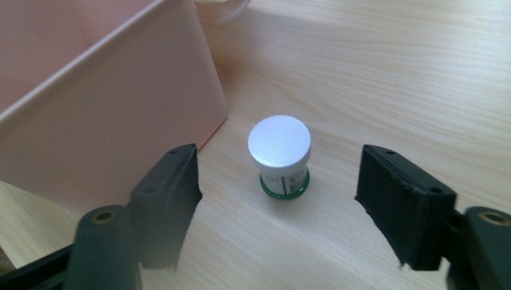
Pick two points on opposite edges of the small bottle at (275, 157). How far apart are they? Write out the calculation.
Actual span ≈ 3.3 cm
Endpoints: (252, 157), (307, 157)
Apparent span = 307 - 252 = 55 px
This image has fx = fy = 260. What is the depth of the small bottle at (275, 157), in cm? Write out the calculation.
Depth = focal length · actual span / apparent span = 260 · 3.3 / 55 = 15.6 cm
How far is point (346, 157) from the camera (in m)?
0.21
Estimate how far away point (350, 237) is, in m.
0.18
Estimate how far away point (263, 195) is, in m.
0.20
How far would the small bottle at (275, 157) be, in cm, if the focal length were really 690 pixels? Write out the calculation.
Depth = focal length · actual span / apparent span = 690 · 3.3 / 55 = 41.4 cm
